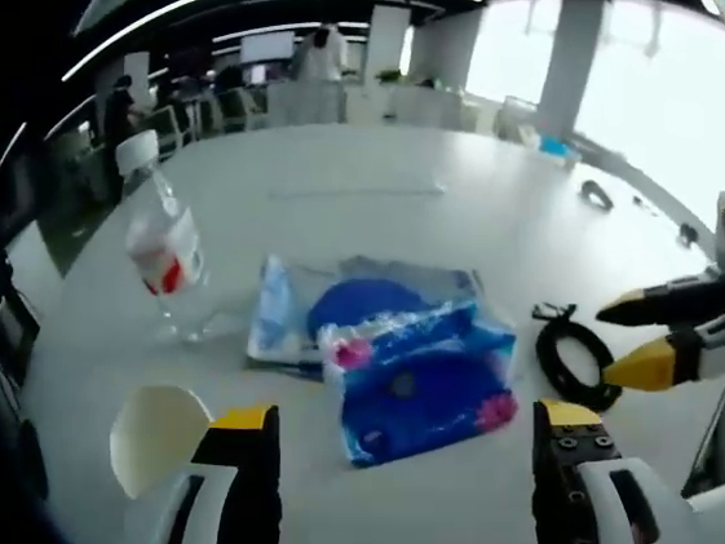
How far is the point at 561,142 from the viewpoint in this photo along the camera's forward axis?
1308 mm

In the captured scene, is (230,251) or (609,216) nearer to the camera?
(230,251)

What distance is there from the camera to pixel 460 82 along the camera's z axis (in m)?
3.441

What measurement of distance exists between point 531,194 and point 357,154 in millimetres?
409

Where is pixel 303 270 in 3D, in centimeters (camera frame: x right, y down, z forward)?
(-5.8, -0.2, 26.6)

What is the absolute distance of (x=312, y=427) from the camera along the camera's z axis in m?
0.168

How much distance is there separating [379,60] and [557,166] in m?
4.929

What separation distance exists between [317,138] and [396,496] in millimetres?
788

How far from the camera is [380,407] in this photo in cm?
16.6

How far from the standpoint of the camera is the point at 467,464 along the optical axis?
0.144 metres

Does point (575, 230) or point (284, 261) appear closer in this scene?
point (284, 261)

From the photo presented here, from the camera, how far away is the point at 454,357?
0.178 m

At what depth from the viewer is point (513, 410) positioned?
0.533ft

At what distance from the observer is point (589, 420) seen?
6.5 cm

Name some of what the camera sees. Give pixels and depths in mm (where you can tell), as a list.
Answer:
- clear bag (359,303)
- white paper cup (153,432)
- blue plastic packet (418,387): 175 mm
- white table (385,193): 439 mm
- water bottle (166,251)
- coiled black cable (579,358)

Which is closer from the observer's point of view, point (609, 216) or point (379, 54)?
point (609, 216)

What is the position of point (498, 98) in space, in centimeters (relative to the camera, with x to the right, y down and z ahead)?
(168.2, -234.0, 276.9)

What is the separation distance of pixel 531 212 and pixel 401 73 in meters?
3.348
